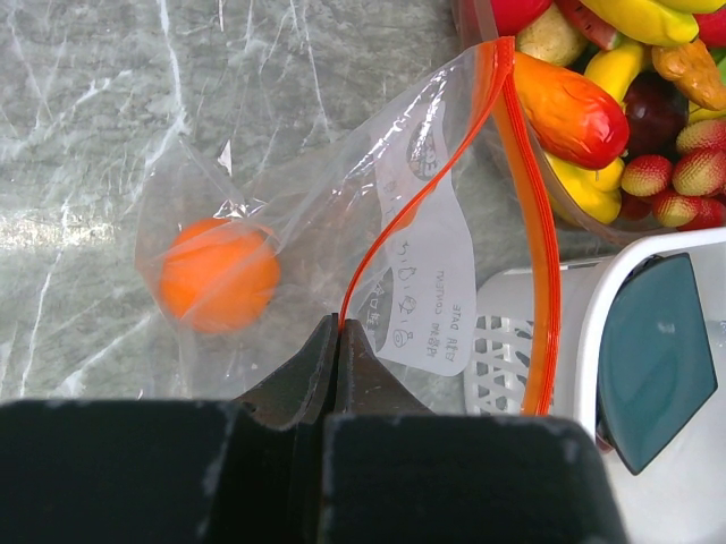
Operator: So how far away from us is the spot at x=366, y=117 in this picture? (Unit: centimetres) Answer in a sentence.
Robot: Relative to the camera, the spot at x=366, y=117 sits at a depth of 38.7 centimetres.
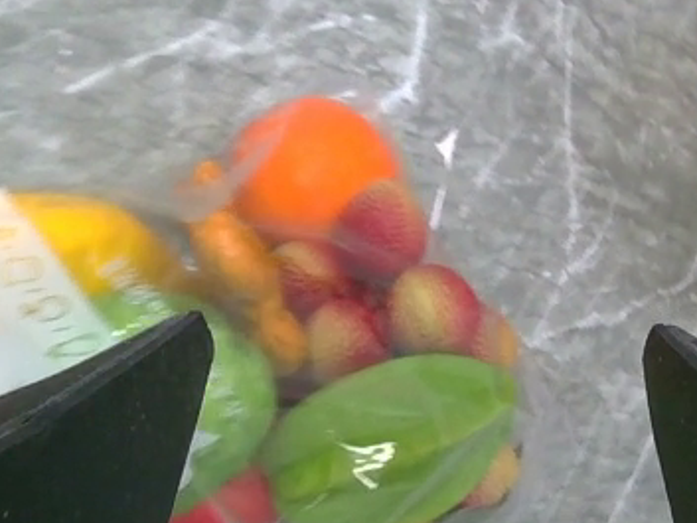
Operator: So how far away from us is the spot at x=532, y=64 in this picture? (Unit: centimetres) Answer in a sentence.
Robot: Relative to the camera, the spot at x=532, y=64 sits at a depth of 47.7 centimetres.
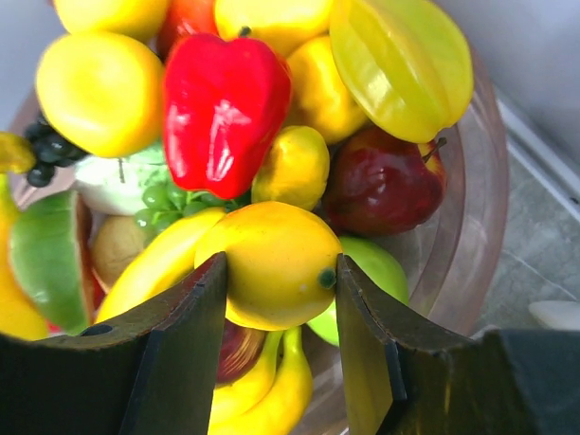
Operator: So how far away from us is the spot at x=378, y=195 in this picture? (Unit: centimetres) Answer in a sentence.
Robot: Relative to the camera, the spot at x=378, y=195 sits at a depth of 23.1 centimetres.
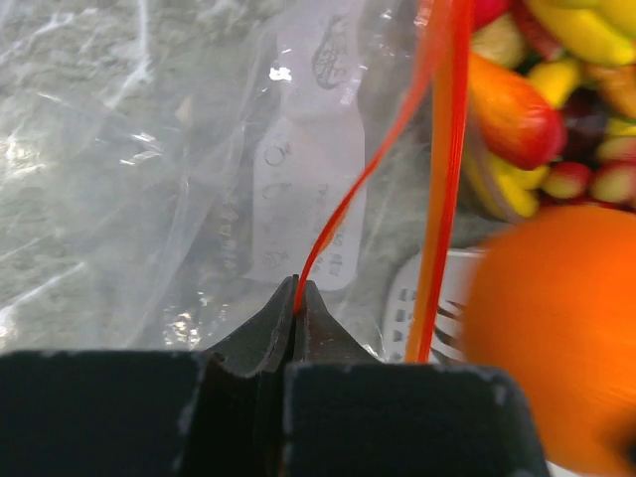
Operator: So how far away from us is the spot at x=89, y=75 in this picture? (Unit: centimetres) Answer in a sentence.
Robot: Relative to the camera, the spot at x=89, y=75 sits at a depth of 26.5 centimetres.
